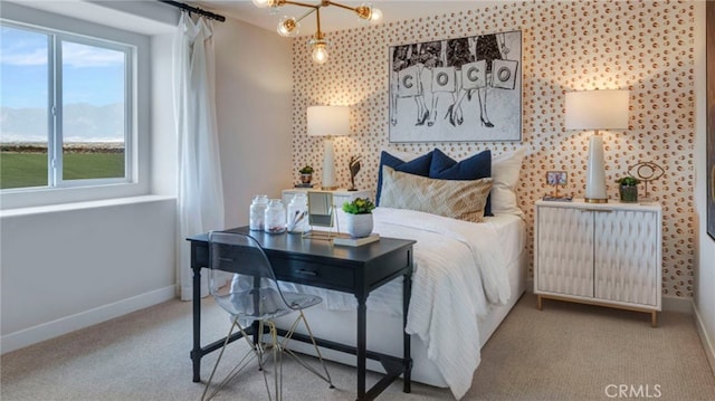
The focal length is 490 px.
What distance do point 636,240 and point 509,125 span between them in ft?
4.36

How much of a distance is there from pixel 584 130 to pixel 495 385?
6.74 feet

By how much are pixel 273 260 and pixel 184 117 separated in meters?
2.10

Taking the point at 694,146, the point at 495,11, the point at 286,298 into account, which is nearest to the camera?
the point at 286,298

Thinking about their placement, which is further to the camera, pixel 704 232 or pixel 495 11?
pixel 495 11

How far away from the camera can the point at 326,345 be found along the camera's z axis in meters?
2.63

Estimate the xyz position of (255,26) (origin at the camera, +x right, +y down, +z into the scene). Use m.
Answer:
(-0.97, -1.65, 4.61)

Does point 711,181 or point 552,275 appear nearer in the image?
point 711,181

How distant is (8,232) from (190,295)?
1.37 metres

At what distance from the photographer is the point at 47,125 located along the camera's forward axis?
11.3 ft

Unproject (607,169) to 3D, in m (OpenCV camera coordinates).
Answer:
(1.94, -0.24, 3.77)

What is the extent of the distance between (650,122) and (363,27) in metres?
2.66

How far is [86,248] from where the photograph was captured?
331 centimetres

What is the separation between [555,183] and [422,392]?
88.2 inches

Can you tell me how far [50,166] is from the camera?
11.4ft

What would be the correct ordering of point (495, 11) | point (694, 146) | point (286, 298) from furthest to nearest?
point (495, 11) → point (694, 146) → point (286, 298)

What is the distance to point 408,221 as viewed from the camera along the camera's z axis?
10.2ft

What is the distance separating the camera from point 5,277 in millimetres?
2885

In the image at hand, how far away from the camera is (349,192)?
4.52 meters

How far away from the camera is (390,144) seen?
4.67 metres

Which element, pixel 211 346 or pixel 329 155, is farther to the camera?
pixel 329 155

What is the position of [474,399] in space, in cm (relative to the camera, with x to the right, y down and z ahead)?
(56, 95, 231)

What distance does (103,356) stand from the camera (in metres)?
2.81
